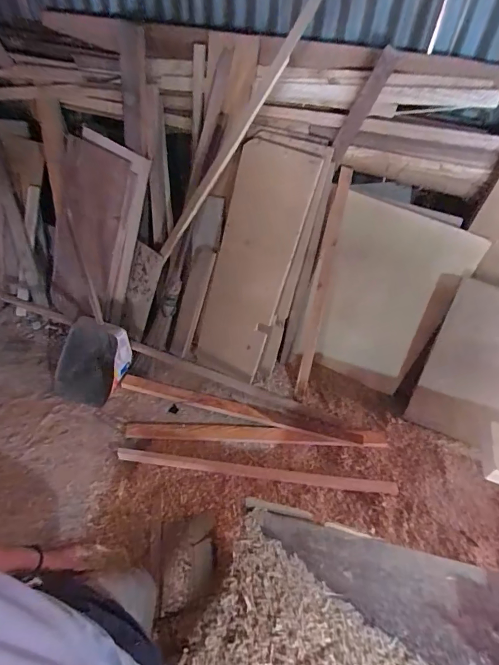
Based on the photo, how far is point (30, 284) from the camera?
2.04m

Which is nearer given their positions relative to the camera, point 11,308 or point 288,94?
point 288,94

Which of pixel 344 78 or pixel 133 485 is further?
pixel 133 485

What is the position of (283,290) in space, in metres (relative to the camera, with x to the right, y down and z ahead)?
(0.151, -0.188, 1.753)

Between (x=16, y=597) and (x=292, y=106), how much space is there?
4.948ft

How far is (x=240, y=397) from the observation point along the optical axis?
5.761 feet

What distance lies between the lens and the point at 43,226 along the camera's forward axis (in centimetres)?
203.9

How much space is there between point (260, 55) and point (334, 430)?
143.9cm

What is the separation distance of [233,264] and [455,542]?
4.533 ft

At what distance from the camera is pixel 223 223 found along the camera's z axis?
5.406 feet

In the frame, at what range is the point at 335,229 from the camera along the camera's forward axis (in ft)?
5.05

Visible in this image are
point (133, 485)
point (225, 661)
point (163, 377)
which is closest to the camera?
point (225, 661)

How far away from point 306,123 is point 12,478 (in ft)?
5.62

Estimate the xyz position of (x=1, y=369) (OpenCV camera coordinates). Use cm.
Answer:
(-117.0, 17.5, 185.8)

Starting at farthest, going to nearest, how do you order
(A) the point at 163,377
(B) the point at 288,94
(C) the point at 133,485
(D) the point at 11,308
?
(D) the point at 11,308 > (A) the point at 163,377 > (C) the point at 133,485 > (B) the point at 288,94

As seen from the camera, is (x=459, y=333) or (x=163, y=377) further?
(x=163, y=377)

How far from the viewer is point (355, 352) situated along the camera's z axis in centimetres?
191.3

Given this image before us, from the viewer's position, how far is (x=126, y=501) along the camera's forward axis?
1469mm

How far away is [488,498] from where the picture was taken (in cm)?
154.3

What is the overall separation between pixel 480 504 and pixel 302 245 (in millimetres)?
1240

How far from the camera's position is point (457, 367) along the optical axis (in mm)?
1533

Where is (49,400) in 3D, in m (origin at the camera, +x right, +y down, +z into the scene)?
(-0.879, 0.301, 1.733)

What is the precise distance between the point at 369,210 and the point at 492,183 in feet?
1.27
